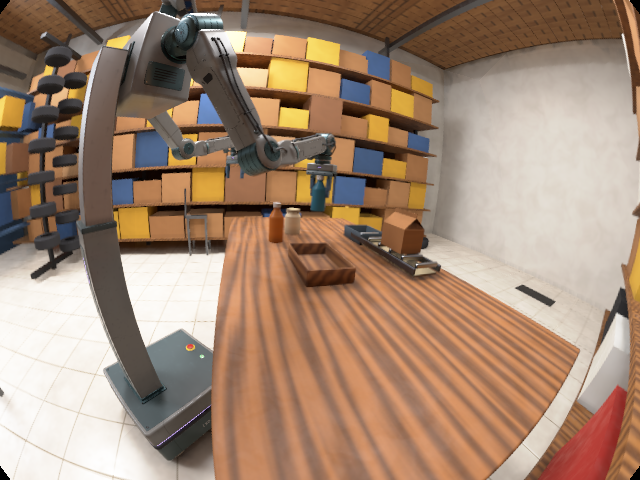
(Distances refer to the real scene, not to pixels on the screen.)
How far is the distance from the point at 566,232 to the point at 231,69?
429.5 centimetres

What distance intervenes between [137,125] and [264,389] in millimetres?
3237

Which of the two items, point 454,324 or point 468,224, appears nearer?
point 454,324

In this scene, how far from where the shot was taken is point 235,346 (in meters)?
0.331

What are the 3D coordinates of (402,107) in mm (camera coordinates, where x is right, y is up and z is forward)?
(1254, 2014, 3050)

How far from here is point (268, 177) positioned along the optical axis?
280.9cm

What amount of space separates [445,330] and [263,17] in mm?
4907

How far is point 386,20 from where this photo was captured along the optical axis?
2.649m

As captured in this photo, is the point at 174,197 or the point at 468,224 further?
the point at 468,224

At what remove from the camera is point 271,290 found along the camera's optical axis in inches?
20.68

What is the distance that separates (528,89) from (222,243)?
578.8 centimetres

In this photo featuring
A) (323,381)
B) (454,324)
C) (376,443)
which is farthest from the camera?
(454,324)

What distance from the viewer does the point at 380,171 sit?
10.641 ft

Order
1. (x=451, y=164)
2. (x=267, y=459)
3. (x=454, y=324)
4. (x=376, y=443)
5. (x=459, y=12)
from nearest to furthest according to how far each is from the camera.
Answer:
(x=267, y=459) → (x=376, y=443) → (x=454, y=324) → (x=459, y=12) → (x=451, y=164)

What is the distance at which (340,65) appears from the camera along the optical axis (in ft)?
8.642

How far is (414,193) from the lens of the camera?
11.668ft

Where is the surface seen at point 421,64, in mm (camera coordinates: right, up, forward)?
(2267, 3920, 3909)

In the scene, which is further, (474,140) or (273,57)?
(474,140)

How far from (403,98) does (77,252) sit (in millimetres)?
5497

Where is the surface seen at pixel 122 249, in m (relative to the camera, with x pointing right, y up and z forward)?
(-2.857, -0.137, 2.577)

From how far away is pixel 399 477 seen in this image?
141 mm

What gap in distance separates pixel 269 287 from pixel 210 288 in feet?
5.697

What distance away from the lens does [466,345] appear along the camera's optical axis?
349 millimetres
